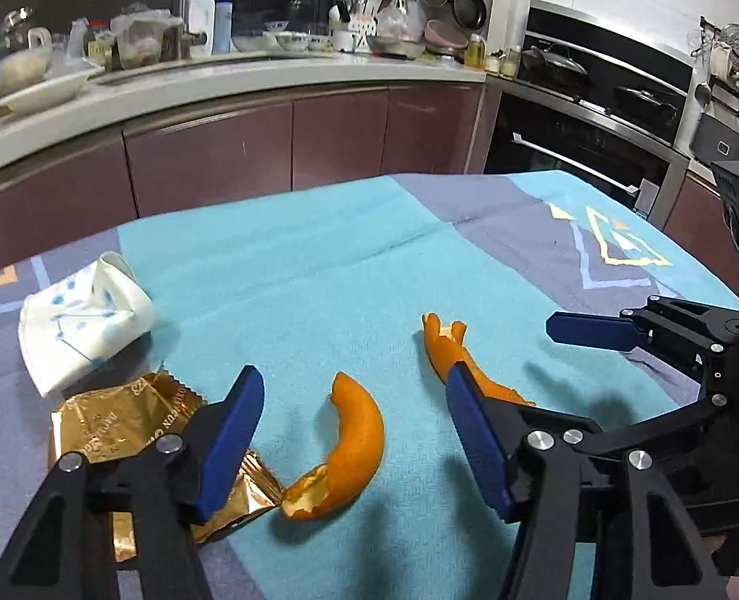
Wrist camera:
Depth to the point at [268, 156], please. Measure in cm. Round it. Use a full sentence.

The camera sees the point at [268, 156] at a depth of 60 cm.

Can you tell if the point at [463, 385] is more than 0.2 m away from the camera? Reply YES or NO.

NO

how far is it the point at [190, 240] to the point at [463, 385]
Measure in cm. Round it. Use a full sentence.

A string stretched from the point at [190, 240] to the point at [463, 385] would measure 21 cm.

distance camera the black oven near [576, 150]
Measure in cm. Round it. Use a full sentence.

The distance between the lens and the black oven near [576, 150] is 132 cm.

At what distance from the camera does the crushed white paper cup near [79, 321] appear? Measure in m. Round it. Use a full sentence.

From where the picture was taken, the crushed white paper cup near [79, 321] is about 0.12 m away.

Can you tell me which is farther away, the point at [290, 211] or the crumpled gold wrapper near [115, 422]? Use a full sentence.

Comparing the point at [290, 211] with the crumpled gold wrapper near [115, 422], the object at greater depth is the point at [290, 211].

